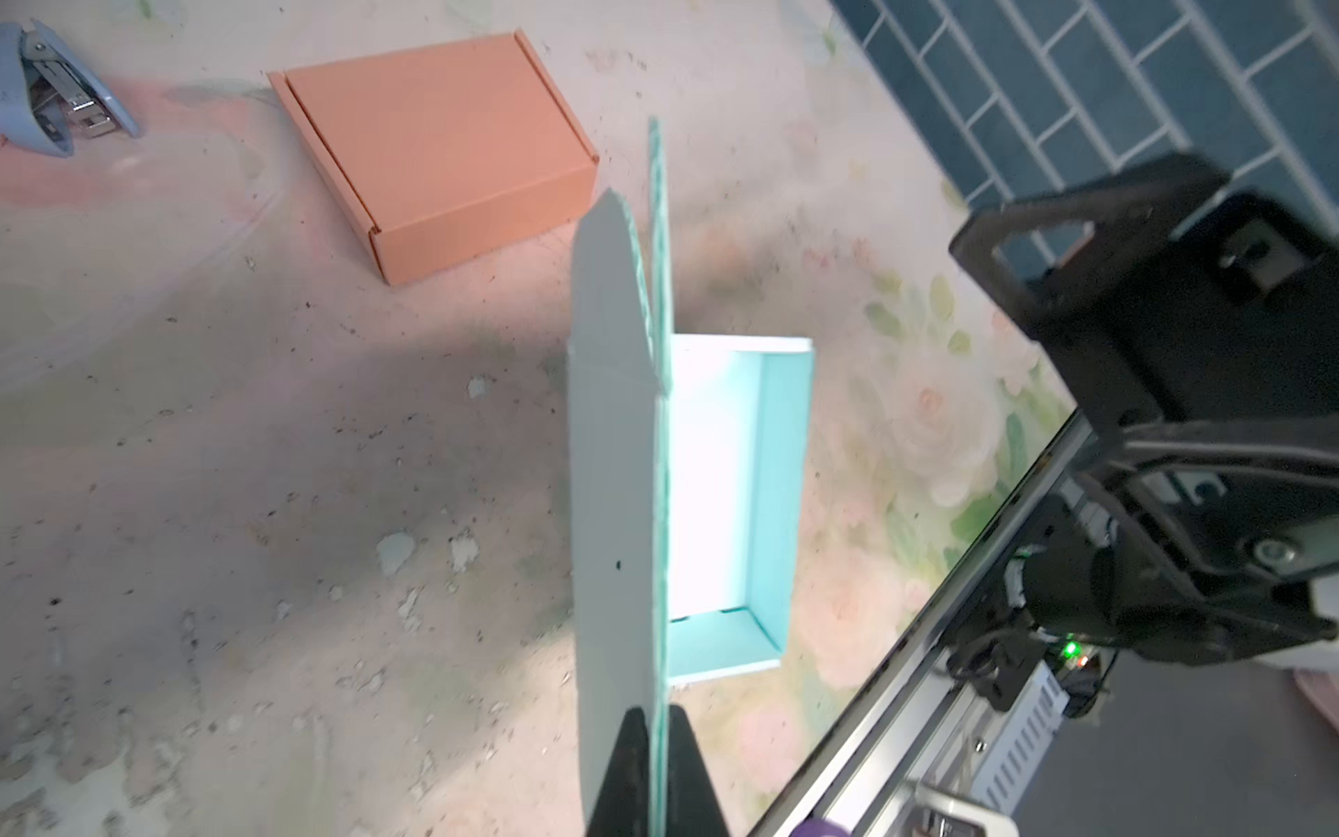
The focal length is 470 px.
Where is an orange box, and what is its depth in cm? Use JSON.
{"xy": [443, 137], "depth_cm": 27.9}
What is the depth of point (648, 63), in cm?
40.9
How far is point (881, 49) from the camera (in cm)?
56.8
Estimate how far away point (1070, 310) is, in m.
0.18
